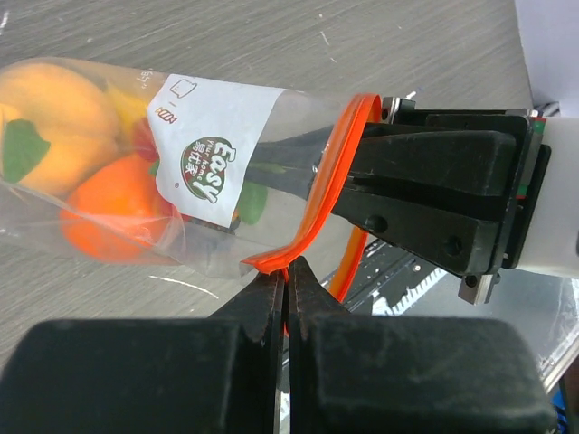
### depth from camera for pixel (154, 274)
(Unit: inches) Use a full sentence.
The depth of pixel (154, 274) is 14.3 in.

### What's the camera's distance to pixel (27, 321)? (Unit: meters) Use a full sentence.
Measured from the camera, pixel (27, 321) is 0.316 m away.

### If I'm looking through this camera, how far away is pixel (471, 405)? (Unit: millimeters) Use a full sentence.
Pixel (471, 405) has a depth from the camera of 30 mm.

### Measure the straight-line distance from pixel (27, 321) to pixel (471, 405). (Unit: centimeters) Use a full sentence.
Pixel (471, 405) lies at a distance from pixel (27, 321) of about 38.9 cm.

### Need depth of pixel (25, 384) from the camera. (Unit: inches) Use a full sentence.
Pixel (25, 384) sits 1.2 in from the camera.

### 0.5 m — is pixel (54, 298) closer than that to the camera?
Yes

